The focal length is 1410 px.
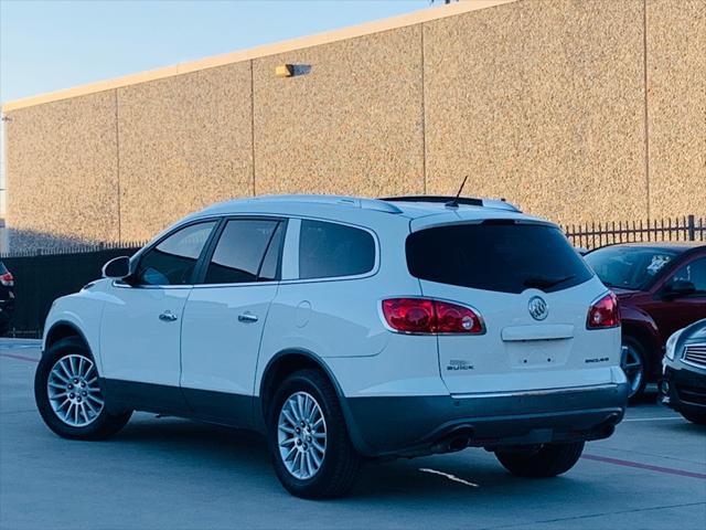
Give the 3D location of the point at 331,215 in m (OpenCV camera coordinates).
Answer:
(-0.14, -0.32, 9.14)

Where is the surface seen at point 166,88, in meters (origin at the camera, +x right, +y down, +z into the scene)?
(-5.23, -4.92, 39.47)

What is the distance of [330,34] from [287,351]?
2545 cm

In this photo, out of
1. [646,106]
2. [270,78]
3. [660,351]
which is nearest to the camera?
[660,351]

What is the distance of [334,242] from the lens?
9023mm

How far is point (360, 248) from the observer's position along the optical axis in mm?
8805

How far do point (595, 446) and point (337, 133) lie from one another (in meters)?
22.9

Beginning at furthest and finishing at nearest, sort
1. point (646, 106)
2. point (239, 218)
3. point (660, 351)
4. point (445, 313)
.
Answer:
point (646, 106) > point (660, 351) > point (239, 218) > point (445, 313)

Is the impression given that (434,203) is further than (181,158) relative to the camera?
No

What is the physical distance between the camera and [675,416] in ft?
44.3

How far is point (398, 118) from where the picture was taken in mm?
31734

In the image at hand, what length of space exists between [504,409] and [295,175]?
26723 millimetres

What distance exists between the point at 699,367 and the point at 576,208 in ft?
52.6

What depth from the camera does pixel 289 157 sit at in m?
35.0

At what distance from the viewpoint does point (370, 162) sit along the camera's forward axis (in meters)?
32.6

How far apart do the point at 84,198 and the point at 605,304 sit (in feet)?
117

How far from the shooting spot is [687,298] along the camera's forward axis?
14.9 meters

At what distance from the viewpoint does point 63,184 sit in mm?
44031

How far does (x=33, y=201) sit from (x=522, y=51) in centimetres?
2217

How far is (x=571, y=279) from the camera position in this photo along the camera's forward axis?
893cm

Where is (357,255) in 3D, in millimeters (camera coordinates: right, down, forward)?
(31, -58, 8789)

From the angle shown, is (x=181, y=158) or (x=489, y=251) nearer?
(x=489, y=251)
